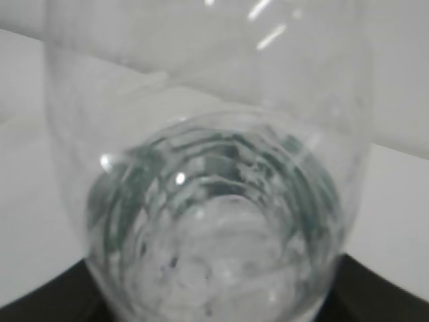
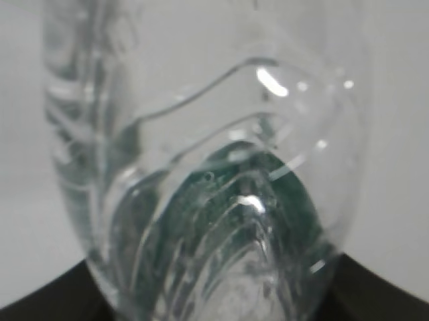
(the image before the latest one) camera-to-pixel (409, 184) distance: 37.7 cm
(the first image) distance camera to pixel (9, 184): 34.5 cm
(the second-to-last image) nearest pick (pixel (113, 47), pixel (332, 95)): pixel (332, 95)
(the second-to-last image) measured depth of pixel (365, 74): 40.0 cm
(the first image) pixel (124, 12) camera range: 49.2 cm
